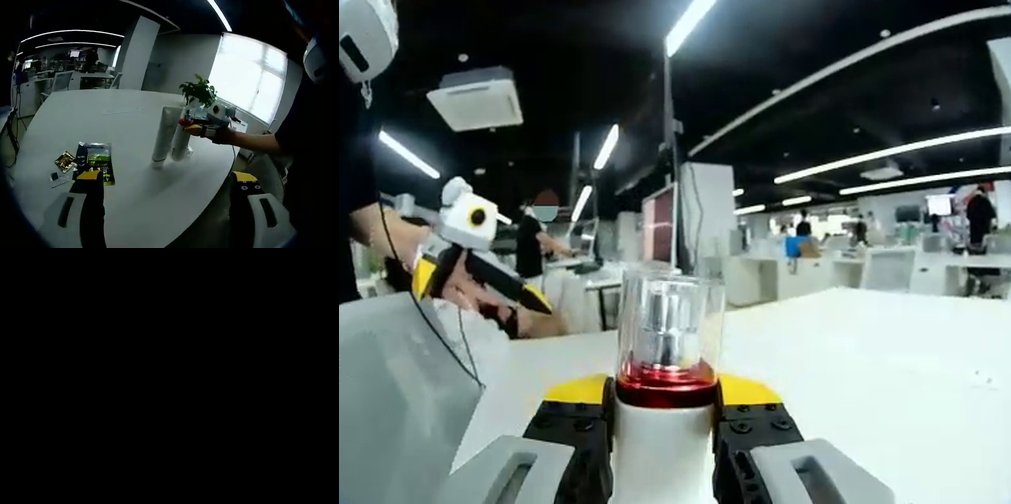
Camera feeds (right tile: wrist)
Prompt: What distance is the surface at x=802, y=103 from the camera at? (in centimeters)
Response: 291.2

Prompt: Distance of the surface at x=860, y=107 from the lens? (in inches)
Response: 106.8

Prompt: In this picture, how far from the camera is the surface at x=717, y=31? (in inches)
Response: 74.0

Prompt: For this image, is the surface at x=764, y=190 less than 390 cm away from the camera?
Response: No.

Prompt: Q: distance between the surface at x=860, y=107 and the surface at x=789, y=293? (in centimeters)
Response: 273.7

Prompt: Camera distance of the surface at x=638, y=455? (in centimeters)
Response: 8.1

